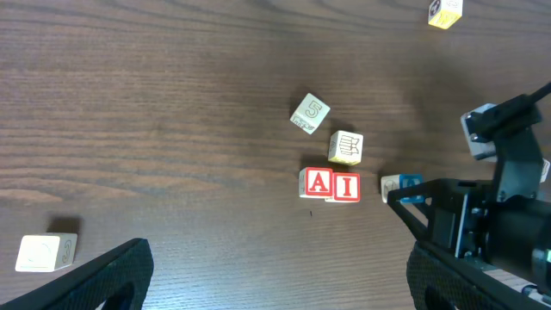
The along-axis distance from the fingertips to the blue block works out to 0.189 m.
The blue block is positioned to the gripper's right.
